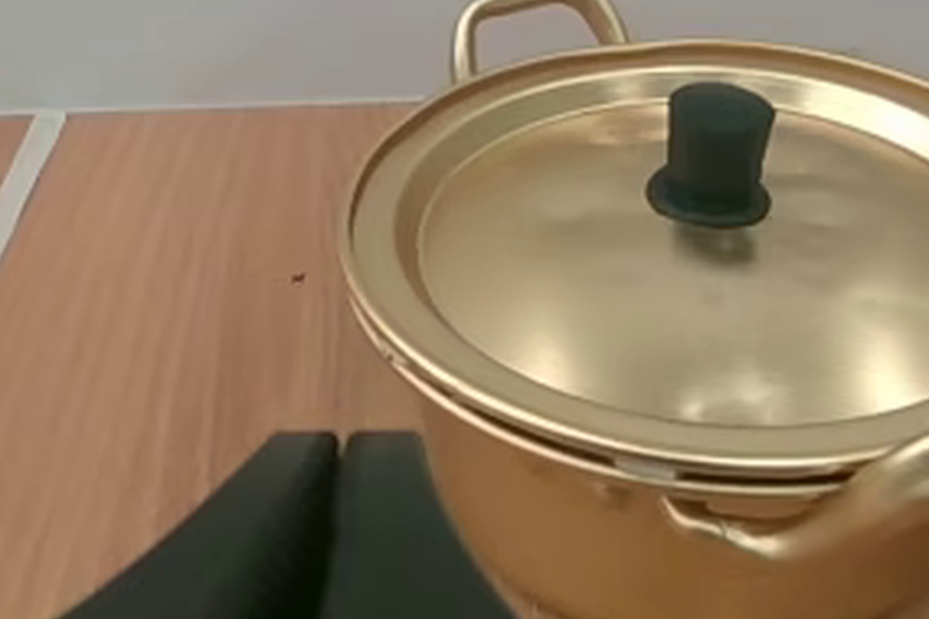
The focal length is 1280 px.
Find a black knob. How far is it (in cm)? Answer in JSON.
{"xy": [708, 188], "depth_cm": 27.7}
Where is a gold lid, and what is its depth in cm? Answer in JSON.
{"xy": [927, 273], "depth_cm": 27.0}
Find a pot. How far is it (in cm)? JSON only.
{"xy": [731, 312], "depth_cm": 25.7}
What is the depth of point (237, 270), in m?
0.404
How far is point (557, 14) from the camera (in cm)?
48.3
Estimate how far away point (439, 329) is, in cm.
26.0
